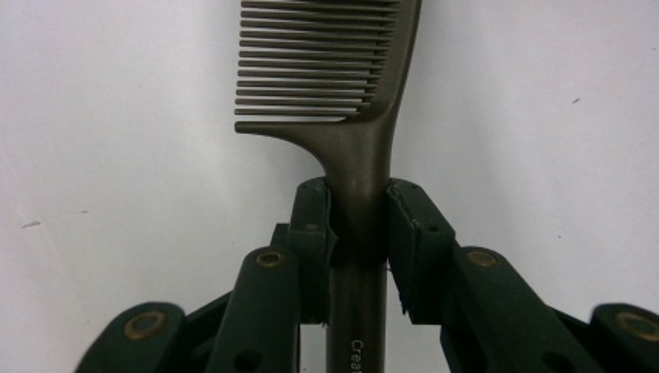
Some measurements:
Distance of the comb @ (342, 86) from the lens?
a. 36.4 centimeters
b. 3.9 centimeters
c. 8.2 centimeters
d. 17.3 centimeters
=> c
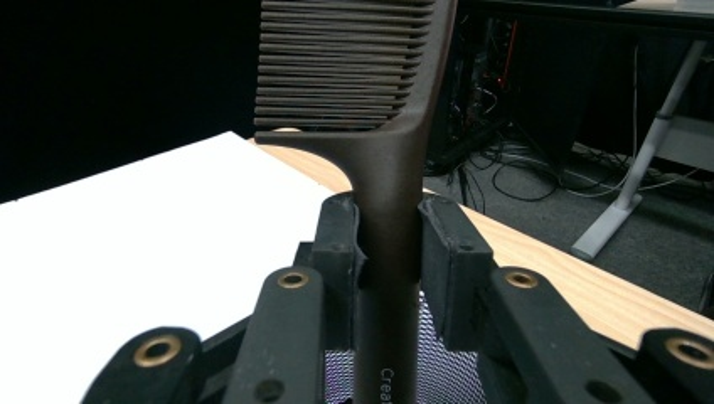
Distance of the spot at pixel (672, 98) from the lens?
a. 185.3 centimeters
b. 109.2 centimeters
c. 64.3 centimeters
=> b
